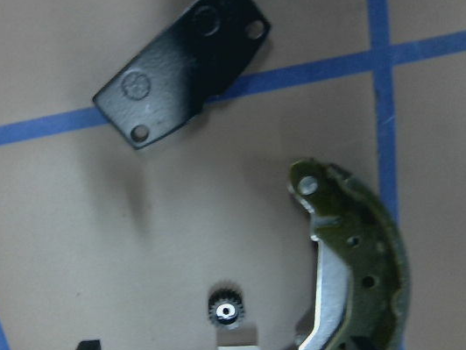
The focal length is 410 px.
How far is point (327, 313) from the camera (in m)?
0.228
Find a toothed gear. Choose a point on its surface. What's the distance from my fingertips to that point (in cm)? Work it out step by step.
Where the fingertips would meet: pixel (221, 347), depth ≈ 16.0 cm
Toothed gear: pixel (225, 303), depth ≈ 23.5 cm
Ahead = object depth − fingertip depth = 23.5 − 16.0 = 7.5 cm
Right of the fingertips ≈ 0.8 cm
Down from the fingertips ≈ 0.1 cm
Straight-line distance = √(ahead² + right² + down²) = √(7.5² + 0.8² + 0.1²) = 7.5 cm
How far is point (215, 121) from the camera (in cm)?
21.1
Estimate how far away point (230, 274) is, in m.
0.235
